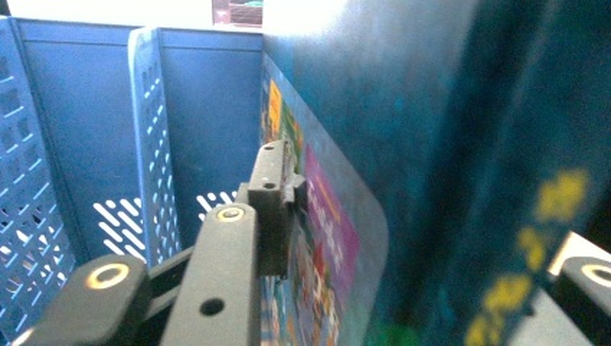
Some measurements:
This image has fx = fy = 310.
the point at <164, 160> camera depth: 0.219 meters
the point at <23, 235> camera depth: 0.200 meters
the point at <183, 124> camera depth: 0.245 meters
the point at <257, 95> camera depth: 0.247 meters
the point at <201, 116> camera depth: 0.245 meters
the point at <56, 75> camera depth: 0.212 meters
